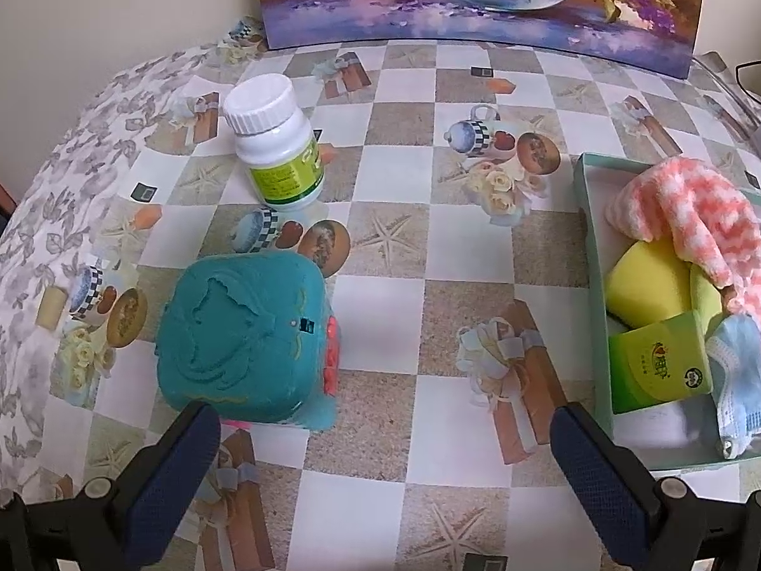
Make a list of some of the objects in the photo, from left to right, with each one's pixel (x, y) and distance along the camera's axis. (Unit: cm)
1. white pill bottle: [274, 139], 23.9 cm
2. yellow cloth: [650, 284], 20.6 cm
3. green tissue pack: [667, 361], 17.1 cm

